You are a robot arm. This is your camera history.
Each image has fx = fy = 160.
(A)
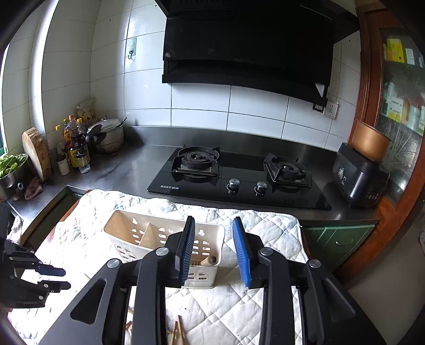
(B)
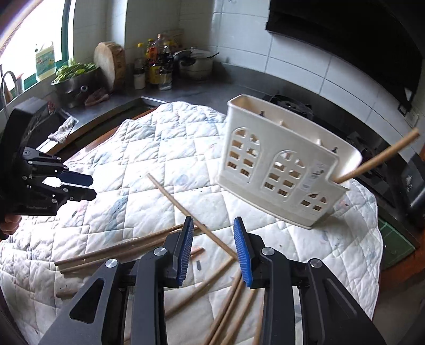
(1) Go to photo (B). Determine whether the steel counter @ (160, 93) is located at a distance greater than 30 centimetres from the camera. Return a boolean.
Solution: True
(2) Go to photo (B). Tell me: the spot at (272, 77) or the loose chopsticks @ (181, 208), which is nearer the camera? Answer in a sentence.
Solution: Of the two, the spot at (272, 77) and the loose chopsticks @ (181, 208), the one nearest the camera is the loose chopsticks @ (181, 208).
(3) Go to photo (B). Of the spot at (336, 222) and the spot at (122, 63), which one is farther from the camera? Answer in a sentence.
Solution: Of the spot at (122, 63) and the spot at (336, 222), the more distant from the viewpoint is the spot at (122, 63).
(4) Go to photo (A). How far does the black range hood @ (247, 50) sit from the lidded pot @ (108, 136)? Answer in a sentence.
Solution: Going straight from the lidded pot @ (108, 136) to the black range hood @ (247, 50) covers 85.1 centimetres.
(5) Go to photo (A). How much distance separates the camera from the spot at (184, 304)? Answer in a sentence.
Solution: By my estimate, the spot at (184, 304) is 24.8 centimetres from the camera.
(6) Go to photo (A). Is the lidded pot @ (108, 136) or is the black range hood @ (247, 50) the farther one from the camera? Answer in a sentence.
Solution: From the camera's viewpoint, the farther of the lidded pot @ (108, 136) and the black range hood @ (247, 50) is the lidded pot.
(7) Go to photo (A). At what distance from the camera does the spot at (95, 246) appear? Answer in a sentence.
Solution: From where the picture was taken, the spot at (95, 246) is about 32.0 centimetres away.
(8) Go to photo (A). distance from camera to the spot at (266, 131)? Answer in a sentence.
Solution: The photo places the spot at (266, 131) at a depth of 88.3 centimetres.
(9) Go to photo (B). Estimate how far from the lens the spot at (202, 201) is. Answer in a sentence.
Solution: The distance from the camera to the spot at (202, 201) is 25.5 centimetres.
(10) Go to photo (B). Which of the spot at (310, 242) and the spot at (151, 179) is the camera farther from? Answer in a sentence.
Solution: Between the spot at (310, 242) and the spot at (151, 179), the greater distance from the camera belongs to the spot at (151, 179).
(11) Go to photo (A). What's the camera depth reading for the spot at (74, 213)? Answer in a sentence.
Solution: The distance from the camera to the spot at (74, 213) is 39.6 centimetres.
